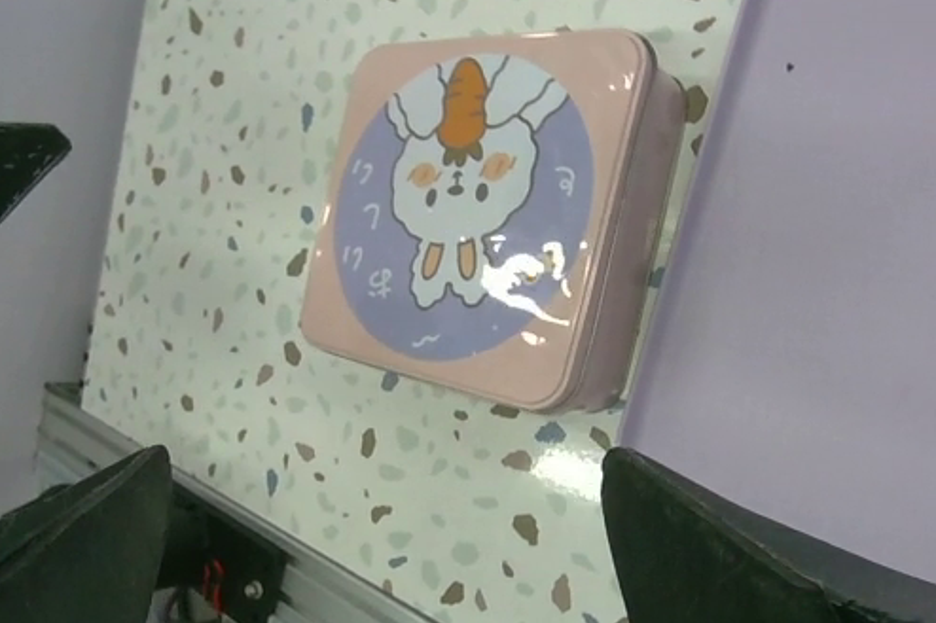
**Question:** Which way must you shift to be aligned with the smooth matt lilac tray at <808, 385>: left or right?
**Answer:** right

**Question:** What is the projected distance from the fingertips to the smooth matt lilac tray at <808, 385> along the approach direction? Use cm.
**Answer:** approximately 13.1 cm

